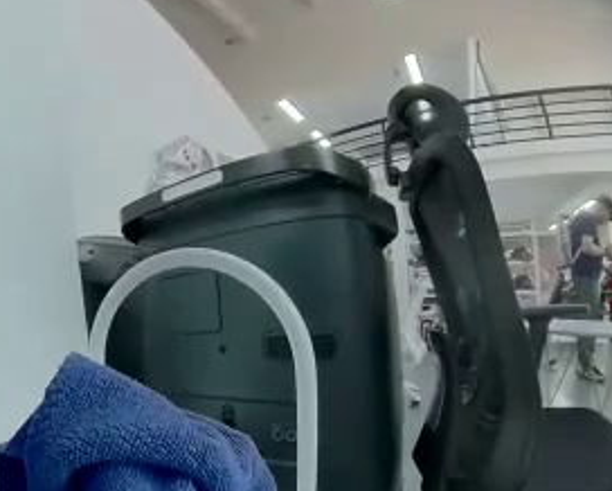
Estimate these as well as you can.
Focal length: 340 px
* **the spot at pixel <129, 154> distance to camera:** 1.87 metres.
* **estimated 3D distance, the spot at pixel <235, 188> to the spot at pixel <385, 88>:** 5.79 metres.
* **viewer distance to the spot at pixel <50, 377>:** 0.43 metres.
